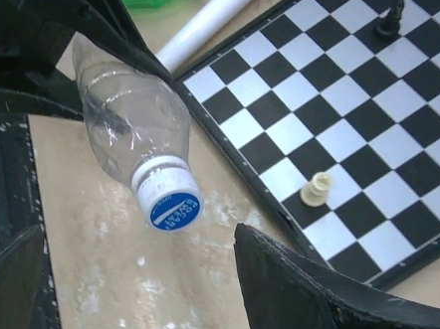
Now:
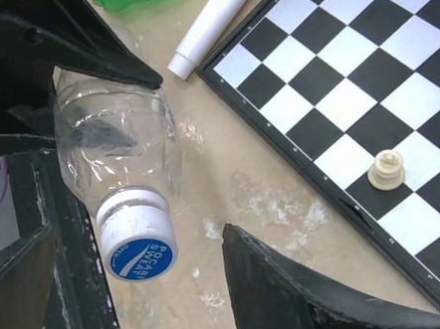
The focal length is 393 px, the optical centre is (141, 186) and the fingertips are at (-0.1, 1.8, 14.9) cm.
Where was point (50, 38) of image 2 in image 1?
[98, 17]
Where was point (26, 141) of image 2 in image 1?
[42, 104]
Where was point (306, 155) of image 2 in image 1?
[253, 169]
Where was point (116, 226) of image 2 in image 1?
[162, 180]
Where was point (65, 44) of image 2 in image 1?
[108, 26]
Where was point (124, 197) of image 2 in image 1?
[162, 160]
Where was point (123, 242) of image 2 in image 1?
[168, 193]
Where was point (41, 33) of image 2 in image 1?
[91, 11]
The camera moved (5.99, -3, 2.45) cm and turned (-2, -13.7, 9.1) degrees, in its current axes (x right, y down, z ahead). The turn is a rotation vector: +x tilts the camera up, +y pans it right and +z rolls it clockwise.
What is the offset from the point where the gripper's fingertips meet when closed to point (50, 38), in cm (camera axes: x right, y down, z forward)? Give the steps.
Match in image 1: (98, 17)
Lens distortion: small
Corrected for the turn = (98, 17) rotated by (2, 13.7, -9.1) degrees = (164, 3)
Disparity in x = 164 − 50 = 114 px
Pixels from centre = 164 − 141 = 23 px
Depth = (focal length × move right − pixels from centre × move ahead) / disparity = (393 × 5.99 − 23 × 2.45) / 114 = (2354.07 − 56.35) / 114 = 2297.72 / 114 = 20.2 cm
Right of the camera = (x − centre x) × depth / focal length = (50 − 141) × 20.2 / 393 = -4.7 cm
Down from the camera = (y − centre y) × depth / focal length = (38 − 186) × 20.2 / 393 = -7.6 cm
From the fingertips = (right, down, depth) − fingertips = (-4.7, -7.6, 20.2) − (-0.1, 1.8, 14.9) = (-4.6, -9.4, 5.3) cm
Between the fingers? no
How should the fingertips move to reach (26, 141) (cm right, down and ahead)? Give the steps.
Match in image 1: (42, 104)
Lens distortion: small
Corrected for the turn = (42, 104) rotated by (2, 13.7, -9.1) degrees = (125, 102)
Disparity in x = 125 − 26 = 99 px
Pixels from centre = 125 − 141 = -16 px
Depth = (focal length × move right − pixels from centre × move ahead) / disparity = (393 × 5.99 − (-16) × 2.45) / 99 = (2354.07 − (-39.2)) / 99 = 2393.27 / 99 = 24.2 cm
Right of the camera = (x − centre x) × depth / focal length = (26 − 141) × 24.2 / 393 = -7.1 cm
Down from the camera = (y − centre y) × depth / focal length = (141 − 186) × 24.2 / 393 = -2.8 cm
From the fingertips = (right, down, depth) − fingertips = (-7.1, -2.8, 24.2) − (-0.1, 1.8, 14.9) = (-7.0, -4.6, 9.3) cm
Between the fingers? no
